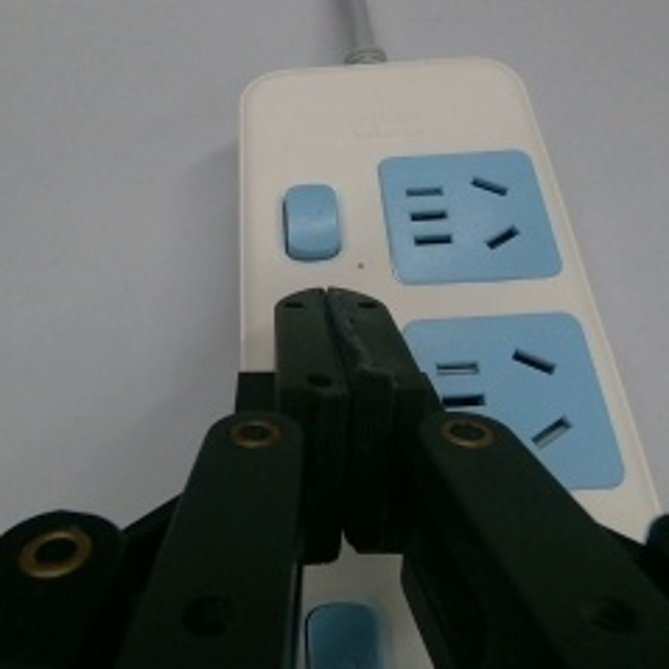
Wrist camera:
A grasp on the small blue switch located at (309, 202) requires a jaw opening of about 12mm.
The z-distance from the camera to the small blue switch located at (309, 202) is 130mm.
